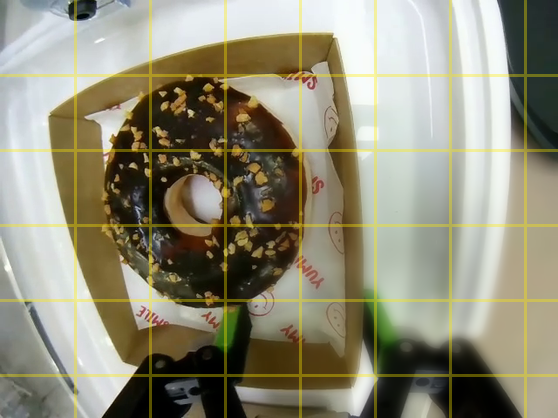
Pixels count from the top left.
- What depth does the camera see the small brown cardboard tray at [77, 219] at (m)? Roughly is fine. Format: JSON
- {"estimate_m": 0.13}
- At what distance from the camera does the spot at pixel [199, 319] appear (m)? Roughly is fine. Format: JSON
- {"estimate_m": 0.17}
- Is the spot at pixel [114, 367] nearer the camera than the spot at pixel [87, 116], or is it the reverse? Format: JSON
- {"estimate": "spot at pixel [87, 116]"}
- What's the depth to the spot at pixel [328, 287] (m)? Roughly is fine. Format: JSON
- {"estimate_m": 0.15}
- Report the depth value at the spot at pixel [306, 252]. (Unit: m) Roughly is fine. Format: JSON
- {"estimate_m": 0.15}
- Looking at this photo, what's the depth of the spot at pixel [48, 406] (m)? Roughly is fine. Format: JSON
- {"estimate_m": 0.20}
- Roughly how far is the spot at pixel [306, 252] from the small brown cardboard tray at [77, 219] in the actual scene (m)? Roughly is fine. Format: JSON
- {"estimate_m": 0.12}
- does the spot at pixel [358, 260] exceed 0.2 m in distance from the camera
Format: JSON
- {"estimate": false}
